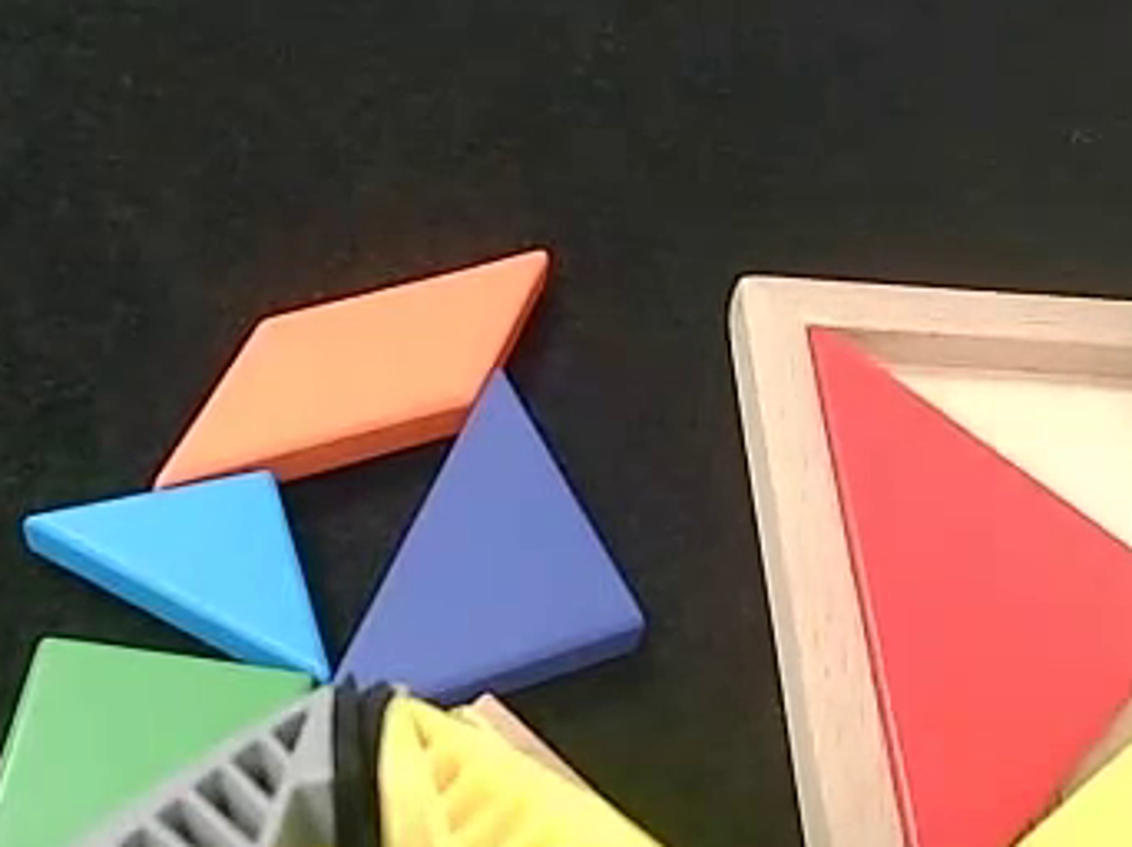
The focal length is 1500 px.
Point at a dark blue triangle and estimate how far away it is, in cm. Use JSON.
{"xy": [498, 574], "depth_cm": 19.5}
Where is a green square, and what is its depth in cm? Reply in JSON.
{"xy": [94, 746], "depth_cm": 17.5}
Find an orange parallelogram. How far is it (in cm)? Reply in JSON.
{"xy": [369, 365], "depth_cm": 21.3}
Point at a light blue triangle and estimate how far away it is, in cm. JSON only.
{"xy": [203, 574], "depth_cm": 19.0}
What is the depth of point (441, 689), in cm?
18.6
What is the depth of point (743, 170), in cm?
25.4
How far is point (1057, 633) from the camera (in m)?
0.20
